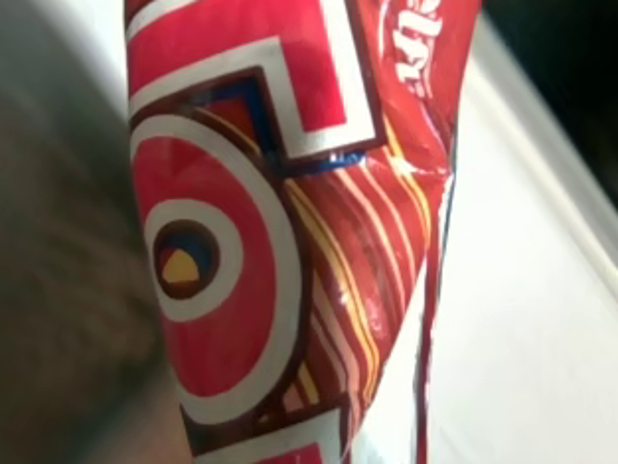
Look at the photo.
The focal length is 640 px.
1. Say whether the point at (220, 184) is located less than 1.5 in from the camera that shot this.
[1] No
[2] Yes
1
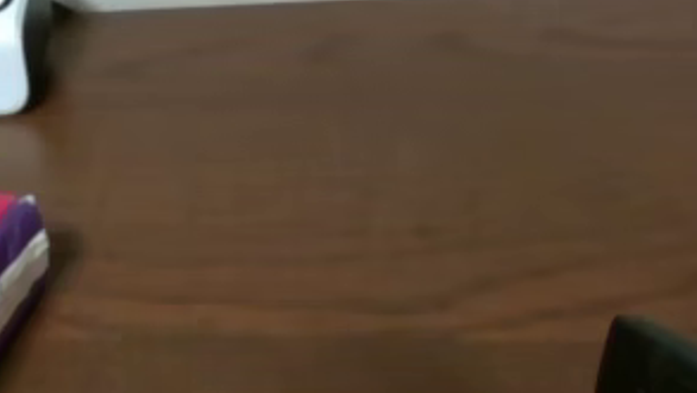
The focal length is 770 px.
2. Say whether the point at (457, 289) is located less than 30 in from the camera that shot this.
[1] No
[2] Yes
2
